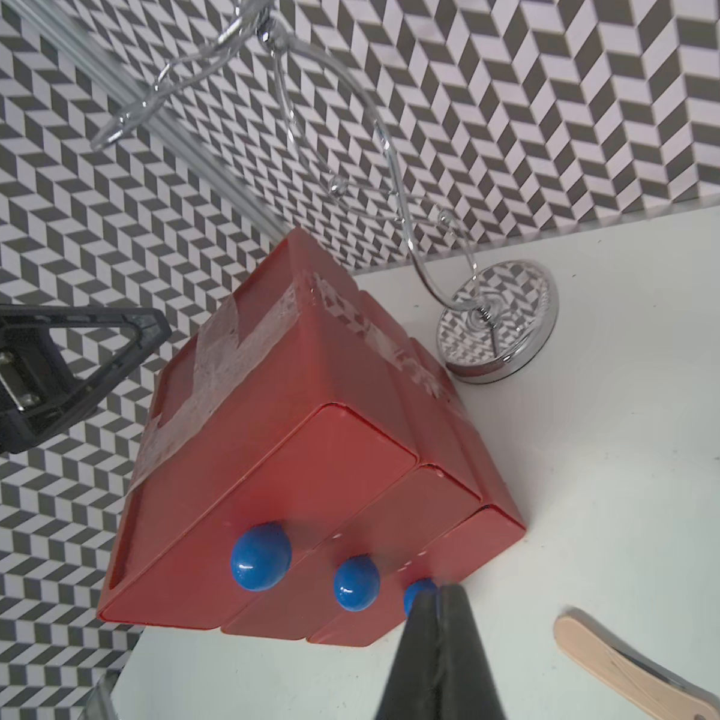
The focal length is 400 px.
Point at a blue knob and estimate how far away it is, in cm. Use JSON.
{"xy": [262, 551], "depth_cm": 21.5}
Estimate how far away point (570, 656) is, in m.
0.267
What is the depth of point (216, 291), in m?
0.749
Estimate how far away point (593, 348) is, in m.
0.379
